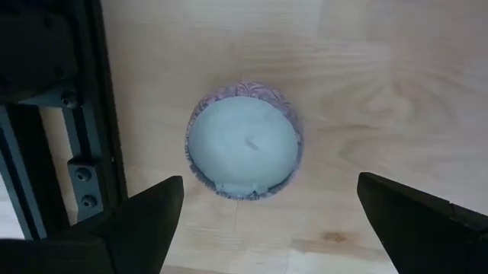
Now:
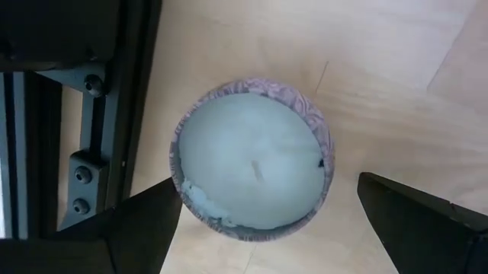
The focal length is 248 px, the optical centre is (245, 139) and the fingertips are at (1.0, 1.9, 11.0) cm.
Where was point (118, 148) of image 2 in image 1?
[105, 147]
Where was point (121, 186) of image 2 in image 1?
[116, 176]
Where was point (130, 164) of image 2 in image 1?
[118, 159]
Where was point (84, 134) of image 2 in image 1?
[72, 142]
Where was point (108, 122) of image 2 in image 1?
[90, 128]
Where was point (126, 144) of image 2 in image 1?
[110, 143]
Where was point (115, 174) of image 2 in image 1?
[109, 169]
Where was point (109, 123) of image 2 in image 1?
[91, 129]
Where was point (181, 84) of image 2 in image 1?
[140, 82]
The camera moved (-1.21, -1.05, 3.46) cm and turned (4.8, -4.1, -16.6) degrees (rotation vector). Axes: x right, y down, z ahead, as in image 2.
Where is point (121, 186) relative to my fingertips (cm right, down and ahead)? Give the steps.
In image 1: (116, 176)
Lens distortion: small
With the camera's turn undone = (116, 176) rotated by (-4.8, 4.1, 16.6) degrees = (129, 160)
Parallax in y = 160 - 186 = -26 px
Pixels from centre = 160 - 139 = 21 px
Depth = (focal length * move down - pixels from centre * move ahead) / parallax = (248 * (-1.05) - 21 * 3.46) / (-26) = (-260.4 - 72.66) / (-26) = -333.06 / (-26) = 12.8 cm
Right of the camera = (x - centre x) * depth / focal length = (121 - 245) * 12.8 / 248 = -6.4 cm
Down from the camera = (y - centre y) * depth / focal length = (186 - 139) * 12.8 / 248 = 2.4 cm
Offset = (right, down, depth) - fingertips = (-6.4, 2.4, 12.8) - (1.0, 1.9, 11.0) = (-7.4, 0.5, 1.8) cm
Would the fingertips close on that exact spot? no
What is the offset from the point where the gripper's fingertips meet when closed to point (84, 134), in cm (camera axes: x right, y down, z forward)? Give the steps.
In image 1: (72, 142)
Lens distortion: small
With the camera's turn undone = (72, 142) rotated by (-4.8, 4.1, 16.6) degrees = (101, 117)
Parallax in x = 101 - 84 = 17 px
Pixels from centre = 101 - 245 = -144 px
Depth = (focal length * move right - pixels from centre * move ahead) / parallax = (248 * (-1.21) - (-144) * 3.46) / 17 = (-300.08 - (-498.24)) / 17 = 198.16 / 17 = 11.7 cm
Right of the camera ≈ -7.8 cm
Down from the camera ≈ -0.2 cm
Offset = (right, down, depth) - fingertips = (-7.8, -0.2, 11.7) - (1.0, 1.9, 11.0) = (-8.8, -2.1, 0.7) cm
Would the fingertips close on that exact spot? no
